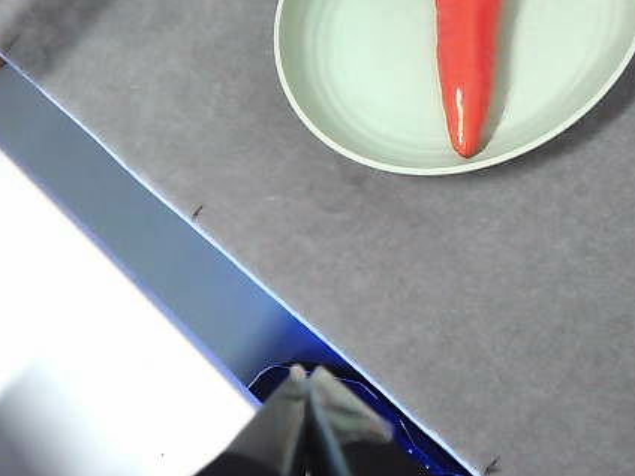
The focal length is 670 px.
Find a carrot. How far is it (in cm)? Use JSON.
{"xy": [468, 9], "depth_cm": 34.6}
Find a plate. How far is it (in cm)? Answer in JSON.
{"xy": [568, 38], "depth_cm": 35.5}
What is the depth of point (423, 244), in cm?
35.6
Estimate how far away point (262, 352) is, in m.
1.181
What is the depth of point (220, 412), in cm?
37.0
